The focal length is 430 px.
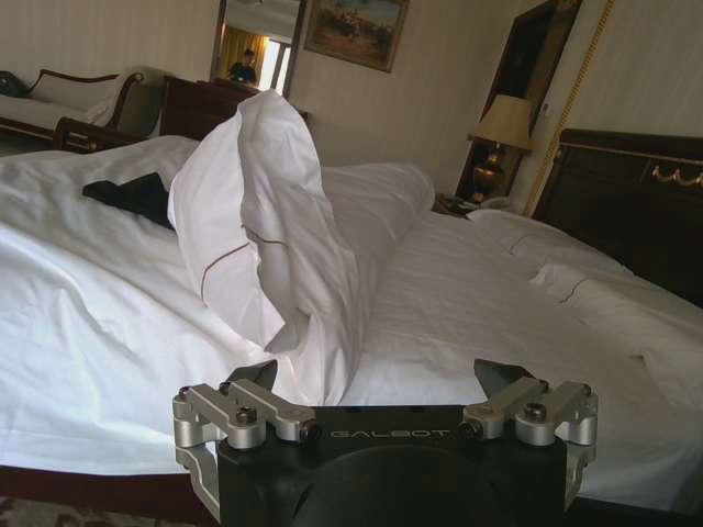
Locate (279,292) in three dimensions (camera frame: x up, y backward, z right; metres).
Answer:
(-0.029, -0.543, -0.093)

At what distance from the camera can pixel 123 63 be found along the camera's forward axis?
374.7cm

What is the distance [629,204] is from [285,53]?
10.097 feet

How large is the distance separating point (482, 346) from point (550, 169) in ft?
6.71

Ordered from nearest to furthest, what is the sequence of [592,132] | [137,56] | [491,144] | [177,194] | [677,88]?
[177,194] < [677,88] < [592,132] < [491,144] < [137,56]

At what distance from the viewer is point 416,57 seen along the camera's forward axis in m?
3.84

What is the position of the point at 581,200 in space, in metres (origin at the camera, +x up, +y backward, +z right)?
(0.346, -2.151, 1.139)

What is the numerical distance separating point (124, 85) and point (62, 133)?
50.69 inches

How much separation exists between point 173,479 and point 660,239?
1780 millimetres

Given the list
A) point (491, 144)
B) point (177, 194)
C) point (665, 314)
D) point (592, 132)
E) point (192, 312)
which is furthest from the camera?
point (491, 144)

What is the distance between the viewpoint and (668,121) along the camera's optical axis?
177.1cm

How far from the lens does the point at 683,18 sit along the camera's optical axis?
5.997 ft

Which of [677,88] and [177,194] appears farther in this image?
[677,88]

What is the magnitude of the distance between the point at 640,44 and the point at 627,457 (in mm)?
2089

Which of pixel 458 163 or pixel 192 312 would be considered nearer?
pixel 192 312

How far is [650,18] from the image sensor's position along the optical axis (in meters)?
2.03

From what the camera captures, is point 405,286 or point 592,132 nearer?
point 405,286

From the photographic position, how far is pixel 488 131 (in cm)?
279.9

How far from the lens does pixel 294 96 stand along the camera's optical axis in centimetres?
390.5

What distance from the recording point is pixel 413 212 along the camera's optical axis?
1628 mm

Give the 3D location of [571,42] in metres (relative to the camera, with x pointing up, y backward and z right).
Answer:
(1.426, -2.689, 1.367)

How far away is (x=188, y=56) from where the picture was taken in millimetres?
3754

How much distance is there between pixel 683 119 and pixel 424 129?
2539 mm
